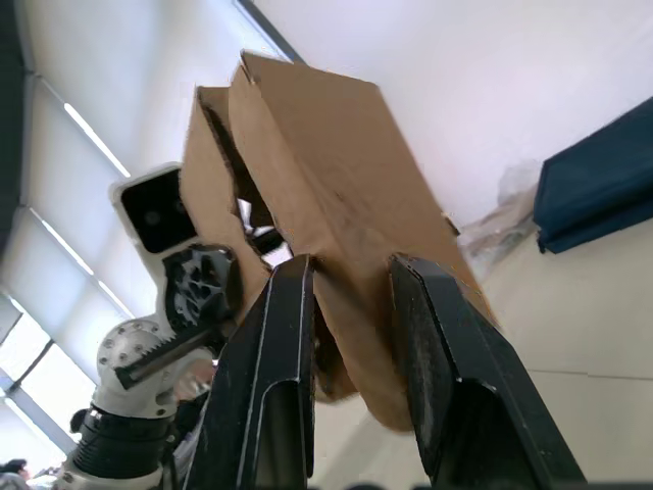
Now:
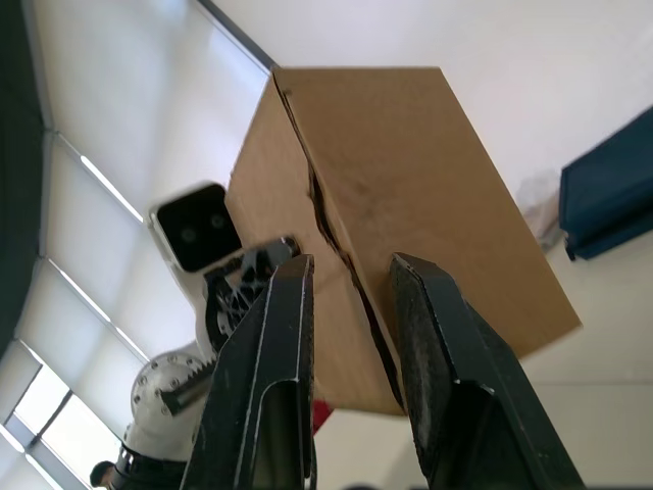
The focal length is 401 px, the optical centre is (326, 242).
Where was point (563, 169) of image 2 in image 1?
[545, 162]
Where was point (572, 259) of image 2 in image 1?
[542, 252]
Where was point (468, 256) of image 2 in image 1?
hidden
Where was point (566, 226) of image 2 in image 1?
[539, 219]
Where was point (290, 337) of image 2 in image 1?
on the gripper
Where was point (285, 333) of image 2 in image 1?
on the gripper
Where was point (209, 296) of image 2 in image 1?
moved
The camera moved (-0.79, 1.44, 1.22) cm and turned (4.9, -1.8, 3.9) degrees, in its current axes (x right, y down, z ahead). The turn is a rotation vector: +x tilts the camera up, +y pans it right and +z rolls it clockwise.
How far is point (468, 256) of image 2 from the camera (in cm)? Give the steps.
In image 1: hidden, so can't triangulate
Depth ≈ 11.6 cm
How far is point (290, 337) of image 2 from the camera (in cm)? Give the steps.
In image 1: it moves with the camera, so can't triangulate
Depth ≈ 6.5 cm
